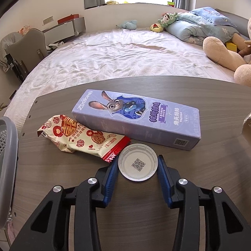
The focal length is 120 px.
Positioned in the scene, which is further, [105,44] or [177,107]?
[105,44]

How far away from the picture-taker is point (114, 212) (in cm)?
9.5

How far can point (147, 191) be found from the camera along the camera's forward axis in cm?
10.6

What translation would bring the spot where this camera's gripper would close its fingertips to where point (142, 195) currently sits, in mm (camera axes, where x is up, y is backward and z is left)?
(-28, 24, -3)

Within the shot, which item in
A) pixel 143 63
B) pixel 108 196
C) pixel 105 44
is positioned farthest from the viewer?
pixel 105 44

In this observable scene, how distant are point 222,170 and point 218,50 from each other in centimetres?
77.3

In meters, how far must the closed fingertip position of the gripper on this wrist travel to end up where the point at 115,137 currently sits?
0.037

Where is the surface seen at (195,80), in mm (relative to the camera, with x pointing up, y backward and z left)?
(99, -210, -148)

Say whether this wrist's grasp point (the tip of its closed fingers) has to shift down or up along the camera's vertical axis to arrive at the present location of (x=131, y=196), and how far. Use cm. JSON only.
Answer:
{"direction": "down", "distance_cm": 3.0}

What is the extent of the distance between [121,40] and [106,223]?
0.946m

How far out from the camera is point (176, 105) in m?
0.127

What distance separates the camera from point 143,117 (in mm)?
120

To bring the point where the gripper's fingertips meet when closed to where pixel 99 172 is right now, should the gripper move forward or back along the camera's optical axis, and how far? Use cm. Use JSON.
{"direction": "back", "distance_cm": 3.7}

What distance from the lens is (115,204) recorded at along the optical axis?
0.100 meters

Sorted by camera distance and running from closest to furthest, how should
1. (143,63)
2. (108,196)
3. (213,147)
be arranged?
(108,196), (213,147), (143,63)

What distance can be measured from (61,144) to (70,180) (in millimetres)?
43

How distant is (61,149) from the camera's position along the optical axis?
133mm

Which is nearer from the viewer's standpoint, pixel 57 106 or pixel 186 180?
pixel 186 180

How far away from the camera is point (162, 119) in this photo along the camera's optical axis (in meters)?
0.117

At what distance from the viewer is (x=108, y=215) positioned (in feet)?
0.307

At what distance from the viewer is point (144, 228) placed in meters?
0.082

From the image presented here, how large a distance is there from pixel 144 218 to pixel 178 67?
533 mm

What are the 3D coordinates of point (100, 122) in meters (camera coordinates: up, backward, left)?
(0.004, -0.131, 0.028)

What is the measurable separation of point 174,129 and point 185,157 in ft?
0.138

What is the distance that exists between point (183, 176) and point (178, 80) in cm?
18.2

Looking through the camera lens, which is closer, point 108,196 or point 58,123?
point 108,196

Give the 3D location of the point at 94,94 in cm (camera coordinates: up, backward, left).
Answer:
(3.9, -14.6, 4.1)
